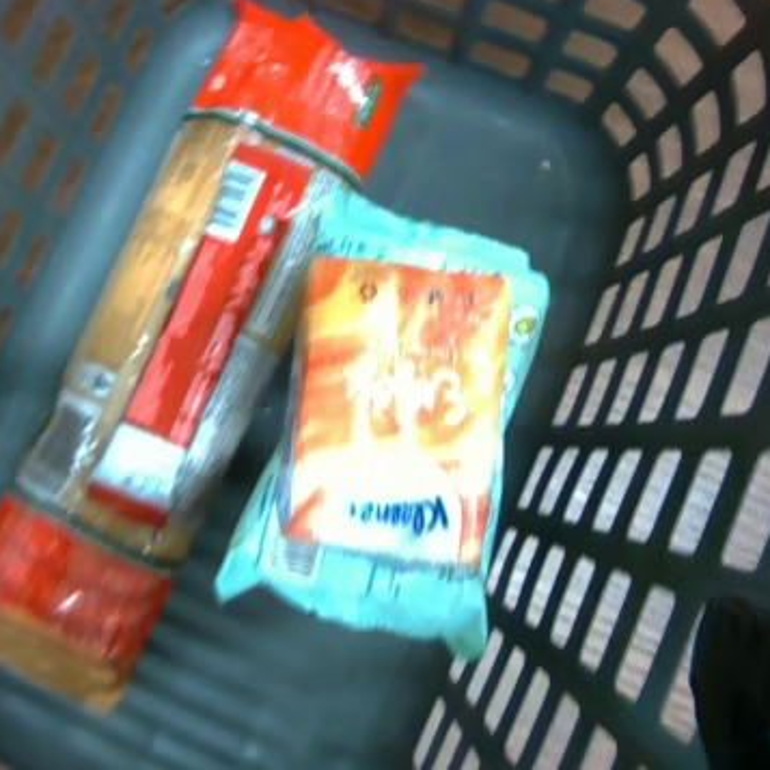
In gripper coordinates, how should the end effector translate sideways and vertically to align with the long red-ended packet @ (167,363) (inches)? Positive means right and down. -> [-2.2, 1.7]
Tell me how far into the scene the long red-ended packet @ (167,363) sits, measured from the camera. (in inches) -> 10.9
